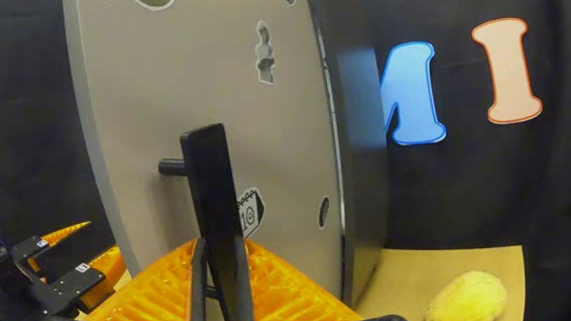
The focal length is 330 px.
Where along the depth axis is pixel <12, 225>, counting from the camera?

approximately 54.0cm

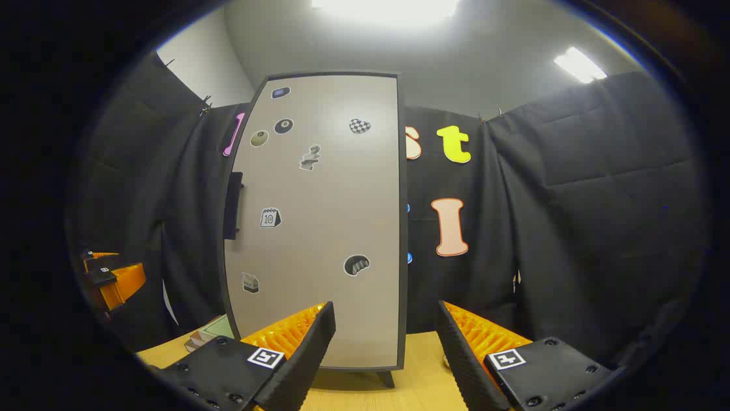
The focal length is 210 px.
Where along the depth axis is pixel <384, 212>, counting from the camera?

approximately 40.1cm

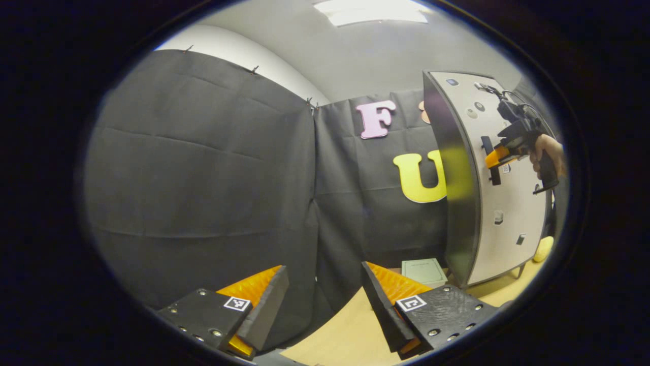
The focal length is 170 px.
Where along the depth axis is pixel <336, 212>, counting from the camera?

approximately 102.4cm

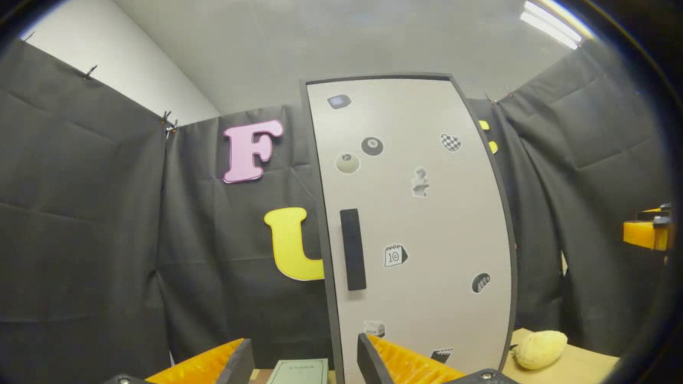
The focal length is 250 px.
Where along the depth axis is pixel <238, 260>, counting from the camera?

approximately 89.8cm

